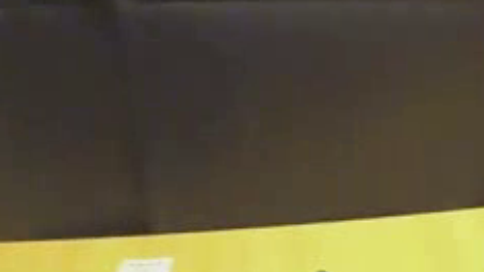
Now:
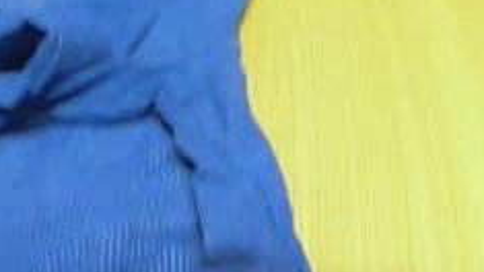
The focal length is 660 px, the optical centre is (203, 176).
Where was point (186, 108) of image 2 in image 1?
out of view
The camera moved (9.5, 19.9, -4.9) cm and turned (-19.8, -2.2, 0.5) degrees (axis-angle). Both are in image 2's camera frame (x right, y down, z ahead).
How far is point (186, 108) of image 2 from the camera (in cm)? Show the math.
In image 1: out of view, so can't triangulate
Depth ≈ 34.2 cm
